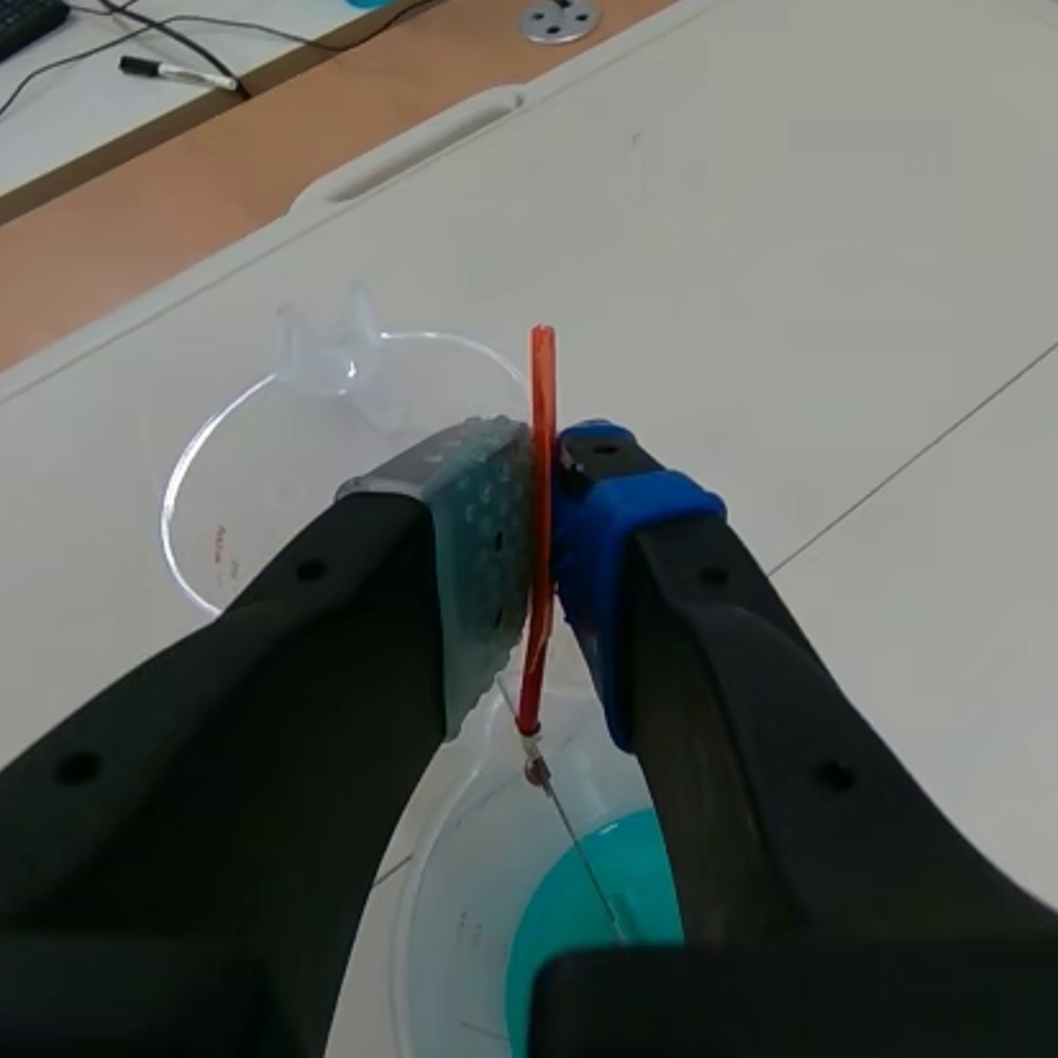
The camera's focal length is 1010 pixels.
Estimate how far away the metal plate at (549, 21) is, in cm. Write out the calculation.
True size ~ 7.3 cm
Edges: (521, 26), (599, 14)
Size in the image = sqrt((599 - 521)**2 + (26 - 14)**2) = 79 px
Depth = focal length * true size / size in the image = 1010 * 7.3 / 79 = 93.3 cm
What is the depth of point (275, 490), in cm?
35.7
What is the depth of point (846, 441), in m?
0.35
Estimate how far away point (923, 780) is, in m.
0.28
